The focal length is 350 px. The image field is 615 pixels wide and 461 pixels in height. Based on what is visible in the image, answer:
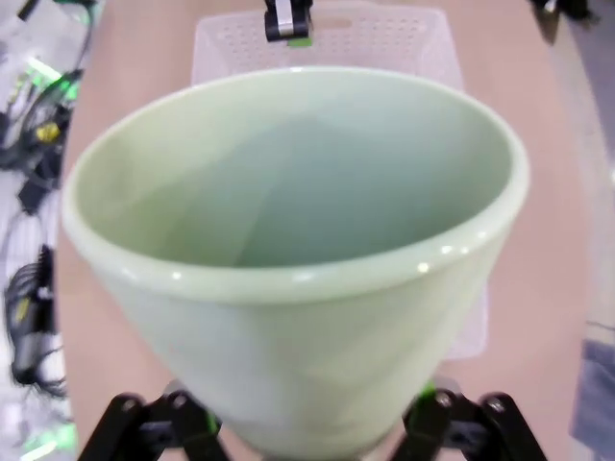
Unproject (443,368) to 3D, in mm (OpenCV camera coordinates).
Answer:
(127, 117, 298)

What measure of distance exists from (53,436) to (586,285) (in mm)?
835

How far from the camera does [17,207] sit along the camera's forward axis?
0.48 m

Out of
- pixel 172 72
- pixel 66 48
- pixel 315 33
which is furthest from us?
pixel 66 48

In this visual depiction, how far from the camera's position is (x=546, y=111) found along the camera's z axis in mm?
310

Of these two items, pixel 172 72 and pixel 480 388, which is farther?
pixel 172 72

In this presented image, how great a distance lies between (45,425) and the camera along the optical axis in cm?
44.1

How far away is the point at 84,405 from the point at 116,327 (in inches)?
4.65

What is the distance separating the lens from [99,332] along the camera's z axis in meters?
0.32

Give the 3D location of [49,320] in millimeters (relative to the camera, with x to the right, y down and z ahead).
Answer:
(-428, 127, 455)

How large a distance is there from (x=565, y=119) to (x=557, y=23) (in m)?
1.66

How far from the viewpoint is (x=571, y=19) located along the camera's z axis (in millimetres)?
1202

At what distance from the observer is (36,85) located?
450mm

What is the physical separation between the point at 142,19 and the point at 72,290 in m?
0.34

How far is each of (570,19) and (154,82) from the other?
2.08m

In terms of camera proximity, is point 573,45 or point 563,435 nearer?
point 563,435

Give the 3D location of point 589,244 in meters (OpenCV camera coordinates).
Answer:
(1.176, 0.004, 1.127)

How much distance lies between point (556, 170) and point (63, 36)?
0.76 metres

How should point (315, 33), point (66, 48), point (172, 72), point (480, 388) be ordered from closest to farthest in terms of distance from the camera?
point (315, 33)
point (480, 388)
point (172, 72)
point (66, 48)

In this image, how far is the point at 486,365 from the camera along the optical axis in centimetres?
29.6

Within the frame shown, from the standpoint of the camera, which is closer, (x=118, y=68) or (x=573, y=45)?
(x=118, y=68)

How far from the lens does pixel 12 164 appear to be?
462 millimetres

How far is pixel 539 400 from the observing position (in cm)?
28.9
